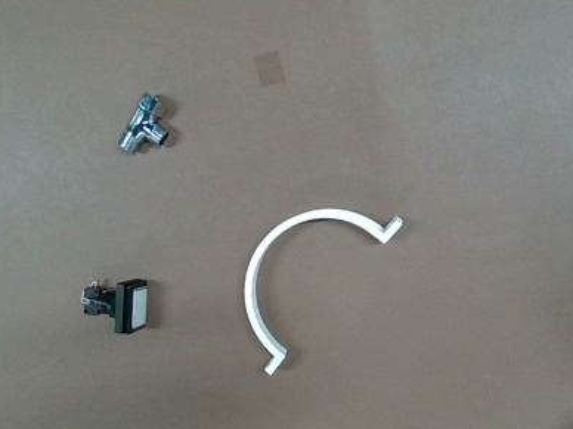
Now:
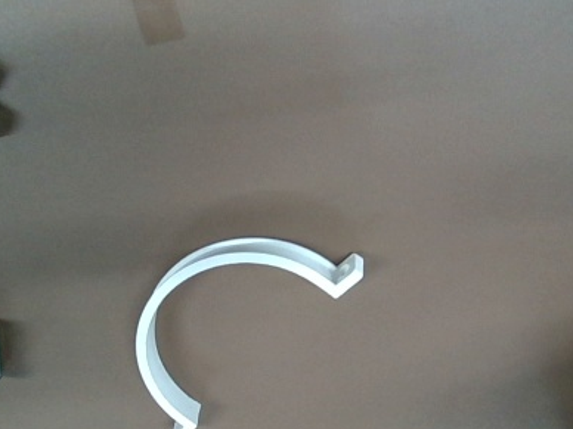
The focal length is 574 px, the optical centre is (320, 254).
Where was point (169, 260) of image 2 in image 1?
[269, 226]
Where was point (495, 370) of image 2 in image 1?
[511, 314]
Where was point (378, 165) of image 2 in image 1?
[407, 154]
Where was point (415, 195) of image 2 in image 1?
[434, 174]
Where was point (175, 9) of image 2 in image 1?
[279, 65]
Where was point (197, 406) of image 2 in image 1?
[284, 348]
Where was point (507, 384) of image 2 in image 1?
[522, 325]
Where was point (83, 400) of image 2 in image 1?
[200, 346]
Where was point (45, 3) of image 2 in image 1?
[205, 66]
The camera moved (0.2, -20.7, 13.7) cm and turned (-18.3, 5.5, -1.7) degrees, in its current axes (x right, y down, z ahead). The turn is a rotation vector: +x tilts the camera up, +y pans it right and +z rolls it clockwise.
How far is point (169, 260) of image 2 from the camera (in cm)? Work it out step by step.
Match in image 1: (269, 226)
Lens distortion: small
With the camera's turn undone = (269, 226) rotated by (18.3, -5.5, 1.7) degrees = (210, 28)
Parallax in y = 28 - 260 = -232 px
Pixels from centre = 28 - 254 = -226 px
Depth = (focal length * move down - pixels from centre * move ahead) / parallax = (574 * (-20.7) - (-226) * 13.7) / (-232) = (-11881.8 - (-3096.2)) / (-232) = -8785.6 / (-232) = 37.9 cm
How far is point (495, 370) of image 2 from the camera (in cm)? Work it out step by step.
Match in image 1: (511, 314)
Lens distortion: small
With the camera's turn undone = (511, 314) rotated by (18.3, -5.5, 1.7) degrees = (455, 134)
Parallax in y = 134 - 370 = -236 px
Pixels from centre = 134 - 254 = -120 px
Depth = (focal length * move down - pixels from centre * move ahead) / parallax = (574 * (-20.7) - (-120) * 13.7) / (-236) = (-11881.8 - (-1644)) / (-236) = -10237.8 / (-236) = 43.4 cm
